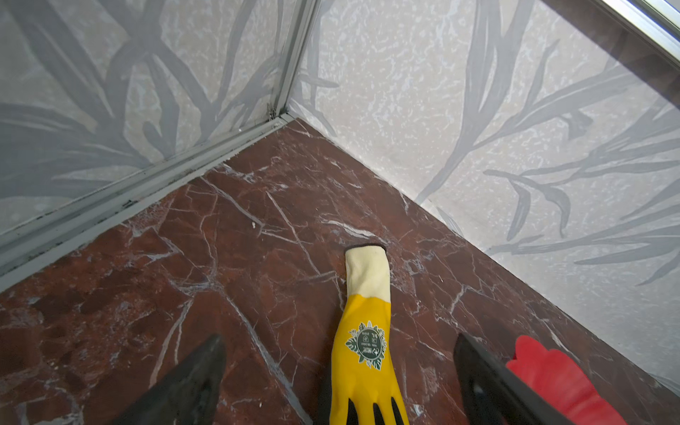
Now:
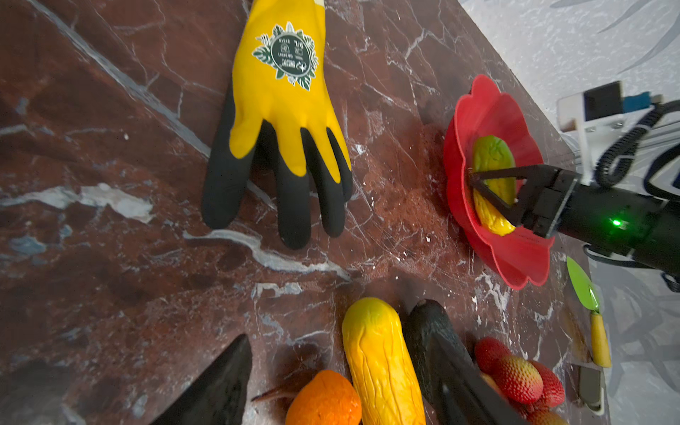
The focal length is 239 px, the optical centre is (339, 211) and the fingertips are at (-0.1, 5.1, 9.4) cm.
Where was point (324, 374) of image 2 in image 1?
out of view
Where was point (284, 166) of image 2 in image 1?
out of view
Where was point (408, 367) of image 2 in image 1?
out of view
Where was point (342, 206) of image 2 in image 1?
out of view
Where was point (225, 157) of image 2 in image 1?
out of view
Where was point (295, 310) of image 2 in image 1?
out of view
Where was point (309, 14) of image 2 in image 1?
[380, 311]
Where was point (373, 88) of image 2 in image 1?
[425, 345]
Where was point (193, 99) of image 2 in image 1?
[302, 370]
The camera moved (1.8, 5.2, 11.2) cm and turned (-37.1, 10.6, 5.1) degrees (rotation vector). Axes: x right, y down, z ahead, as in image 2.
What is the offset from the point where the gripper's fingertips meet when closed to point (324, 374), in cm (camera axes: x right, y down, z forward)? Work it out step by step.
In image 1: out of view, so can't triangulate
Depth by eye ≈ 16.1 cm
Right of the camera ≈ -1.0 cm
Down from the camera ≈ 10.3 cm
From the fingertips = (right, down, depth) - fingertips = (-1.0, 10.3, 16.1) - (-0.1, 5.1, 9.4) = (-0.9, 5.2, 6.7) cm
Between the fingers? no
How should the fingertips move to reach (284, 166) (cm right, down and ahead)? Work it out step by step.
In image 1: out of view, so can't triangulate
Depth by eye ≈ 12.9 cm
Right of the camera = (x - centre x) · depth / focal length = (284 - 339) · 12.9 / 239 = -3.0 cm
Down from the camera = (y - centre y) · depth / focal length = (166 - 211) · 12.9 / 239 = -2.4 cm
From the fingertips = (right, down, depth) - fingertips = (-3.0, -2.4, 12.9) - (-0.1, 5.1, 9.4) = (-2.9, -7.5, 3.5) cm
Between the fingers? no
